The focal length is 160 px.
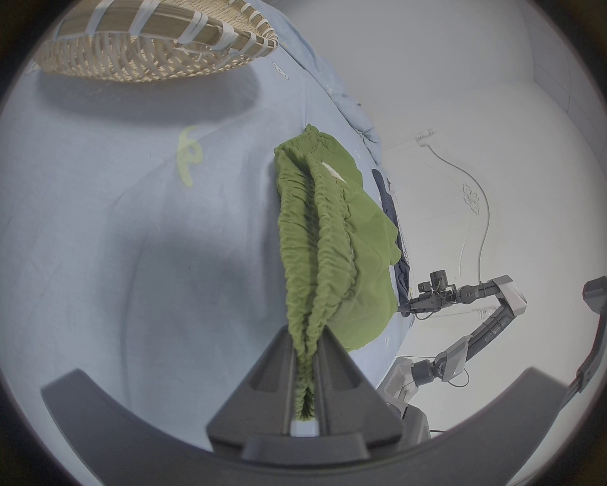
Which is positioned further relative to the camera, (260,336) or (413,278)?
(413,278)

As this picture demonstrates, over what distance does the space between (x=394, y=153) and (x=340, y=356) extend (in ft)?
5.183

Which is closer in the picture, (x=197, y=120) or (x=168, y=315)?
(x=168, y=315)

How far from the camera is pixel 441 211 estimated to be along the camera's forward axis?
33.68 inches

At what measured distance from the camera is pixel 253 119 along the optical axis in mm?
154

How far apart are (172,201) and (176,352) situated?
0.293 ft

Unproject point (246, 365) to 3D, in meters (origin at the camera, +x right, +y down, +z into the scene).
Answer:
(-0.040, 0.085, 0.093)

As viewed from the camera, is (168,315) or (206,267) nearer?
(168,315)

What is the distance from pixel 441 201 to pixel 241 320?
126.2 centimetres

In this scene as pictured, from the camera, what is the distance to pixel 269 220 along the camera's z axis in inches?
5.71

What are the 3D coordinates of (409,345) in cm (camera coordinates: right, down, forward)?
(48.9, 47.6, 60.3)

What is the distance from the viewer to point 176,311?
0.239ft

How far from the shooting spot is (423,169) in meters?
0.995

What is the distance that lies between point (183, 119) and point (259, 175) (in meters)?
0.084

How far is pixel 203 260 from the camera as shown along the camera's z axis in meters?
0.094

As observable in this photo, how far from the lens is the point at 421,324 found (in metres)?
0.761

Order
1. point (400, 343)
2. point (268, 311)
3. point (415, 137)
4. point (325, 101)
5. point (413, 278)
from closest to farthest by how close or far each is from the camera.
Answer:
point (268, 311), point (325, 101), point (400, 343), point (413, 278), point (415, 137)

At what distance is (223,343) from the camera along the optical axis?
0.287 ft

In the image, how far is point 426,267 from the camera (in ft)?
2.791

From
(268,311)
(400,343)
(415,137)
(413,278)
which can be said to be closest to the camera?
(268,311)

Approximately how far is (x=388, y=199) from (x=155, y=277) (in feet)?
3.227

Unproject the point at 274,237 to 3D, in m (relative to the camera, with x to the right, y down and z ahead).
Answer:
(-0.027, -0.005, 0.145)

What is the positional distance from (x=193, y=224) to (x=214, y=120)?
0.101 m
